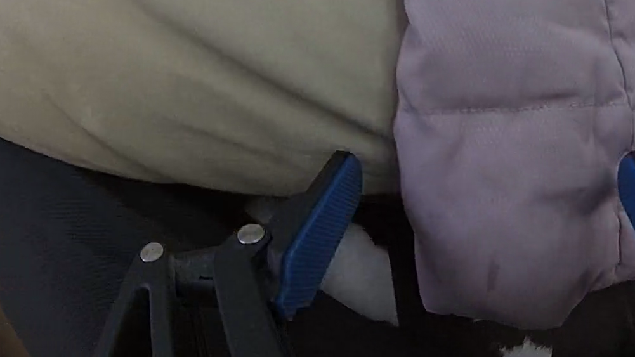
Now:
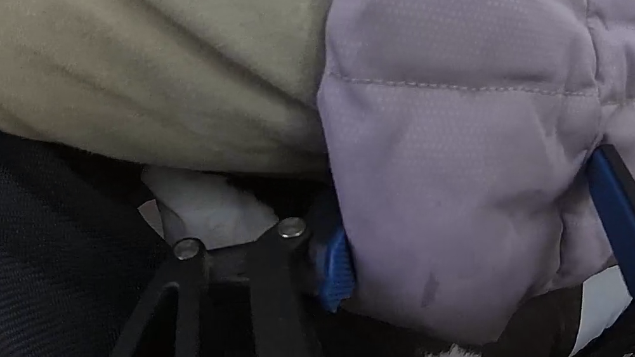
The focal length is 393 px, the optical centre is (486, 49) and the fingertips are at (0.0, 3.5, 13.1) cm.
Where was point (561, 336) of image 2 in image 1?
[630, 330]
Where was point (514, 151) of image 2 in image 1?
[555, 157]
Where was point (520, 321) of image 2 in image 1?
[587, 311]
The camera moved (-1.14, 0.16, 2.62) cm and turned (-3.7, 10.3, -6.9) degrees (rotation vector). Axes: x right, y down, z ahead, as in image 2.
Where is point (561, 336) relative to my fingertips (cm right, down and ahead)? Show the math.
Same point in image 1: (630, 330)
Lens distortion: too large to triangulate
Estimated depth ~ 17.3 cm
Right of the camera ~ 4.2 cm
Down from the camera ~ 16.1 cm
From the fingertips = (right, down, depth) - fingertips = (4.2, 16.1, 17.3) - (0.0, 3.5, 13.1) = (4.2, 12.6, 4.2) cm
Is that point where the fingertips would close? no
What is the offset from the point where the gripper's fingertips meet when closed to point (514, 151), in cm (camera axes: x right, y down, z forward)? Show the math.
Same point in image 1: (555, 157)
Lens distortion: small
With the camera's turn undone = (555, 157) rotated by (3.7, -10.3, 6.9) degrees = (472, 132)
Disparity in x = 472 - 514 = -42 px
Pixels from centre = 472 - 486 = -14 px
Depth = (focal length * move right - pixels from centre * move ahead) / disparity = (393 * (-1.14) - (-14) * 2.62) / (-42) = (-448.02 - (-36.68)) / (-42) = -411.34 / (-42) = 9.8 cm
Right of the camera = (x - centre x) * depth / focal length = (514 - 486) * 9.8 / 393 = 0.7 cm
Down from the camera = (y - centre y) * depth / focal length = (151 - 49) * 9.8 / 393 = 2.5 cm
From the fingertips = (right, down, depth) - fingertips = (0.7, 2.5, 9.8) - (0.0, 3.5, 13.1) = (0.7, -1.0, -3.3) cm
Is that point where the fingertips would close? maybe
